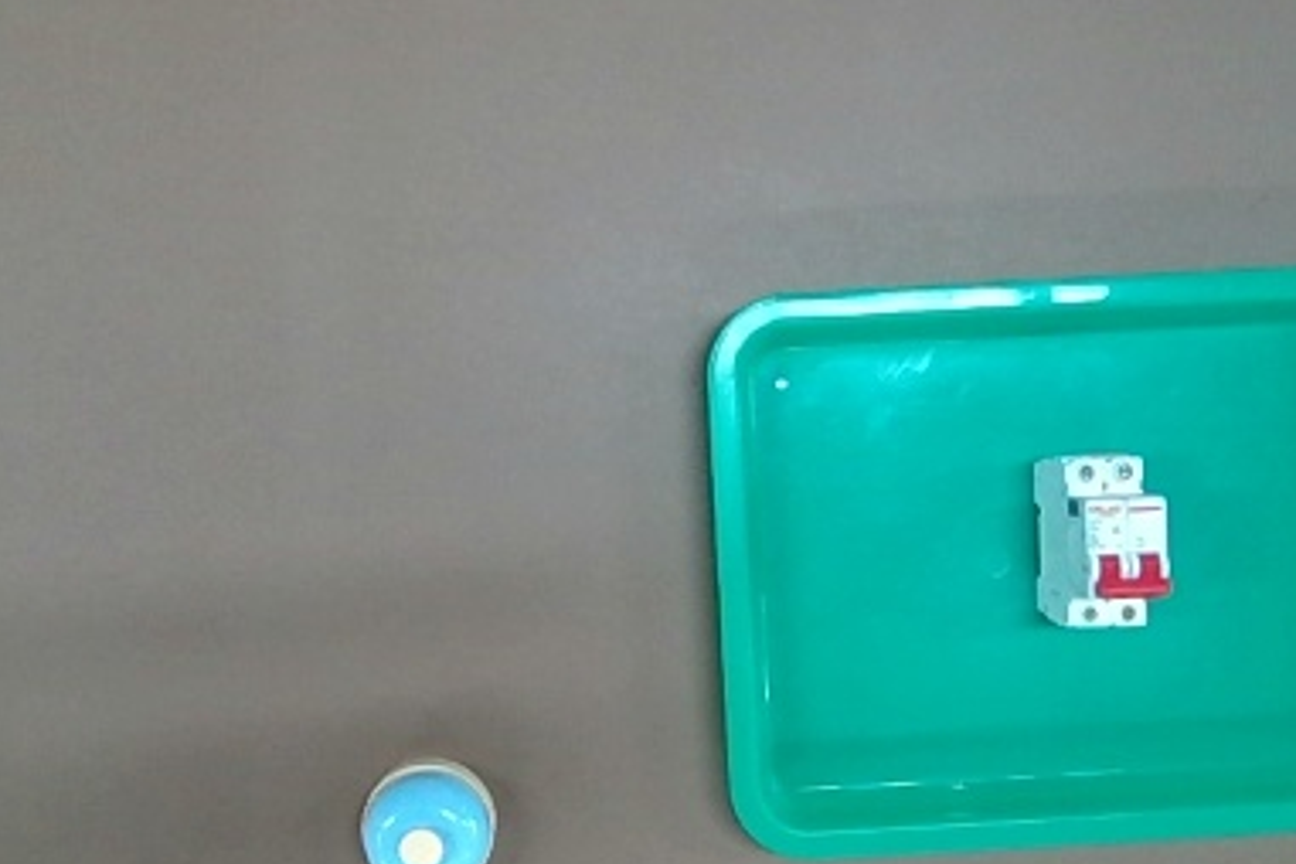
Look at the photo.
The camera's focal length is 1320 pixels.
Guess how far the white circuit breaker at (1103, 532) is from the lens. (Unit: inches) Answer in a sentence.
The camera sees the white circuit breaker at (1103, 532) at a depth of 22.7 in.
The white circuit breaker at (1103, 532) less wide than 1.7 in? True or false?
False
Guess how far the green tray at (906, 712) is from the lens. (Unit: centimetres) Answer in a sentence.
In this image, the depth of the green tray at (906, 712) is roughly 64.2 cm.
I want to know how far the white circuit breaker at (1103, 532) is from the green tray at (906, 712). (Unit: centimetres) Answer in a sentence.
The segment joining the white circuit breaker at (1103, 532) and the green tray at (906, 712) has a length of 13.3 cm.
